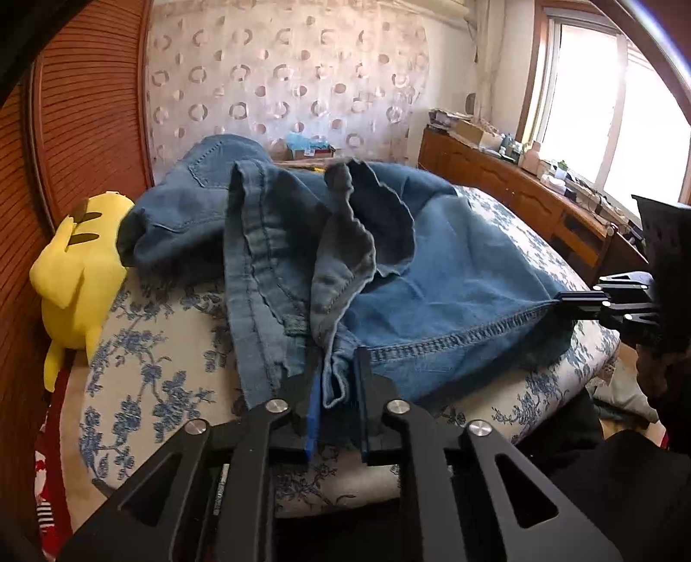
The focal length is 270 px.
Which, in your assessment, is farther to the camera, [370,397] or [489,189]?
[489,189]

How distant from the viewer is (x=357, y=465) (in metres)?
0.132

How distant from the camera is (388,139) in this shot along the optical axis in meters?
2.064

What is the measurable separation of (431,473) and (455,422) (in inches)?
5.28

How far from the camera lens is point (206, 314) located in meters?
0.204

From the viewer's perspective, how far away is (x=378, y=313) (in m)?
0.160

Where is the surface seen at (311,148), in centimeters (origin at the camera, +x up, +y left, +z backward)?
(110.2, 22.0, -190.1)

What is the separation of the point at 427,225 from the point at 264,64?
2145mm

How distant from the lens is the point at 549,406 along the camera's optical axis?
0.531ft

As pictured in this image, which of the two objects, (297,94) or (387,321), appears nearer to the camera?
(387,321)

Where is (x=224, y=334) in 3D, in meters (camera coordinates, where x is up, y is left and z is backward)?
(-0.036, 0.089, -0.192)

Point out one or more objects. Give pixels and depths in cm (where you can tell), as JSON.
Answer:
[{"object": "yellow plush toy", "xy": [77, 268]}, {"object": "wooden cabinet", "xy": [518, 190], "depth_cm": 131.8}, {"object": "bed", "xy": [142, 367], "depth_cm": 15.5}]

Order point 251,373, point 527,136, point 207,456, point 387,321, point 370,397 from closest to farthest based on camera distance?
point 207,456
point 370,397
point 251,373
point 387,321
point 527,136

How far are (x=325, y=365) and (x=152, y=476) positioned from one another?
0.083 m

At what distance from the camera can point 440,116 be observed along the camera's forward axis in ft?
6.108

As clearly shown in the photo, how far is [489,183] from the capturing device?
153.9 centimetres

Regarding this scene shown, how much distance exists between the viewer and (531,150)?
1352 mm

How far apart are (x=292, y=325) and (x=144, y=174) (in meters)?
1.319
